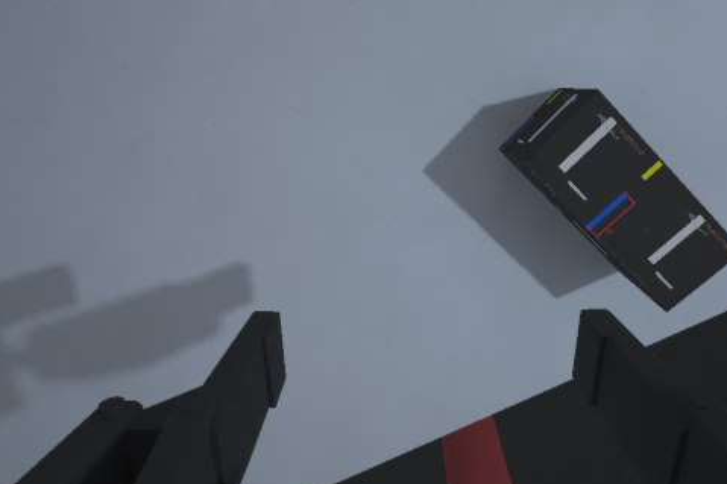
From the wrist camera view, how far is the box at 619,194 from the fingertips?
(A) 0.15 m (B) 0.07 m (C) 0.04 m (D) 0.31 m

(A)

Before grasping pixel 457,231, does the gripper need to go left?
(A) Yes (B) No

(B)

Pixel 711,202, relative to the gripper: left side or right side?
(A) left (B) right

(B)

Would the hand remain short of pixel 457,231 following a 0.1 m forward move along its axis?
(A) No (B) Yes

(B)

